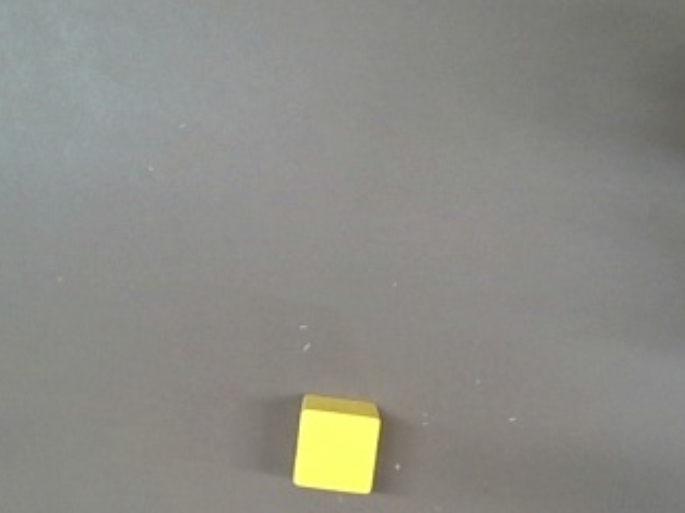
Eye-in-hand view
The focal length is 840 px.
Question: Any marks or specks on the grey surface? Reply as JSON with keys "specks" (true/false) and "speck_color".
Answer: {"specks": true, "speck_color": "white"}

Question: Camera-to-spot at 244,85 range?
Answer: 55.6 cm

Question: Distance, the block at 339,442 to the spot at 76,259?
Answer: 21.5 cm

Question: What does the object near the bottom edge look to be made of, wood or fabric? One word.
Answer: Wood

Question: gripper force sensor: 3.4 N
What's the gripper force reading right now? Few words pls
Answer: 3.4 N

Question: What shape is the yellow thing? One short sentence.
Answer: It's a cube with slightly rounded corners.

